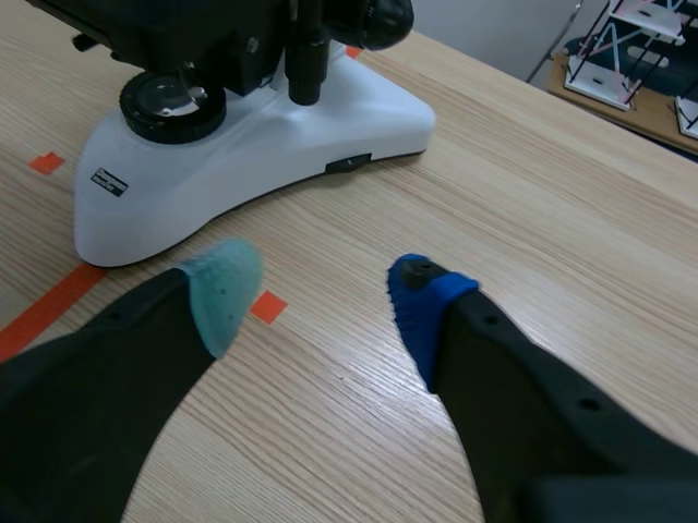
[request] How far away from the viewer does the spot at pixel (117,76) sit?
[A] 75.5 cm
[B] 39.2 cm
[C] 20.4 cm
[D] 145.3 cm
[reply] B
[request] depth of the spot at pixel (516,338)
[A] 9.9 cm
[B] 7.0 cm
[reply] B
[request] Could you tell me how far apart the spot at pixel (516,338) and the spot at pixel (562,43) really are?
[A] 270.6 cm
[B] 143.6 cm
[reply] B
